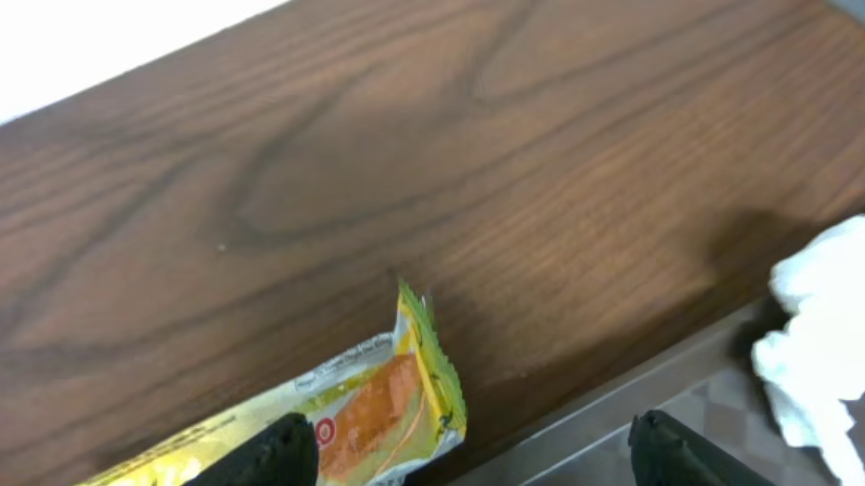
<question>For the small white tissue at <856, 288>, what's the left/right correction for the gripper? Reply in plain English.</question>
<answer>About 10.8 centimetres to the right, I think.</answer>
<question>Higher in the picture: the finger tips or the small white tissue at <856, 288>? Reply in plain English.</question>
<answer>The small white tissue at <856, 288> is higher in the picture.</answer>
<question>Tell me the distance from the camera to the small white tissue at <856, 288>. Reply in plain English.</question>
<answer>Approximately 13.2 centimetres.</answer>
